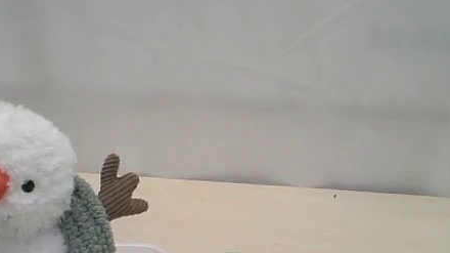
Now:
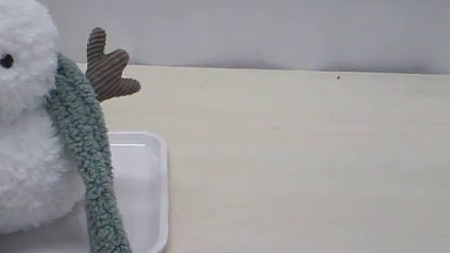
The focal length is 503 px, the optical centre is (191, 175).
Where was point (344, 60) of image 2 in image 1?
[340, 179]
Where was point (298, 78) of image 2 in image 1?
[297, 194]
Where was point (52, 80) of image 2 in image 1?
[68, 202]
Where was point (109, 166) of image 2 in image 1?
out of view
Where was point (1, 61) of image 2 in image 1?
[23, 187]
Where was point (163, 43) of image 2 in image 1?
[169, 158]
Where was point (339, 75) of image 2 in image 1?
[335, 193]
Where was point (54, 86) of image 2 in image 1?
[69, 207]
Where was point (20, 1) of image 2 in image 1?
[46, 133]
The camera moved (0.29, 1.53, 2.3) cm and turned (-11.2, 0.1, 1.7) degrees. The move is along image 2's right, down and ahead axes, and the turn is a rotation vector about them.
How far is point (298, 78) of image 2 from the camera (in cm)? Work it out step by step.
Match in image 1: (297, 194)
Lens distortion: small
Corrected for the turn = (297, 194) rotated by (11.2, -0.1, -1.7) degrees = (296, 92)
Shift in y = 92 − 78 = 14 px
Pixels from centre = 92 − 175 = -83 px
Depth = (focal length × move down − pixels from centre × move ahead) ÷ shift = (503 × 1.53 − (-83) × 2.3) ÷ 14 = (769.59 − (-190.9)) ÷ 14 = 960.49 ÷ 14 = 68.6 cm
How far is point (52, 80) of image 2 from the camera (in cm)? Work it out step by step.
Match in image 1: (68, 202)
Lens distortion: small
Corrected for the turn = (68, 202) rotated by (11.2, -0.1, -1.7) degrees = (65, 107)
Shift in y = 107 − 80 = 27 px
Pixels from centre = 107 − 175 = -68 px
Depth = (focal length × move down − pixels from centre × move ahead) ÷ shift = (503 × 1.53 − (-68) × 2.3) ÷ 27 = (769.59 − (-156.4)) ÷ 27 = 925.99 ÷ 27 = 34.3 cm
